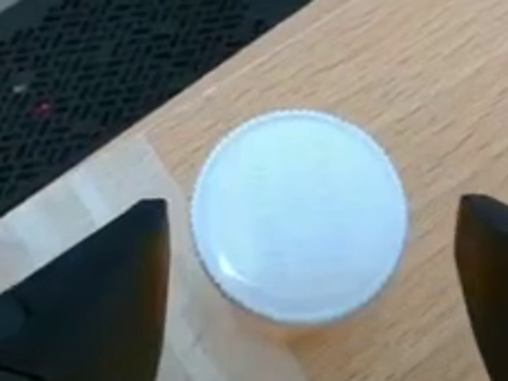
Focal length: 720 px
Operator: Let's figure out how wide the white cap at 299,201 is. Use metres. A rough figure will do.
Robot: The width of the white cap at 299,201 is 0.03 m.
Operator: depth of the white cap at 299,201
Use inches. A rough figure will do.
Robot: From where the picture was taken, the white cap at 299,201 is about 4 in away.
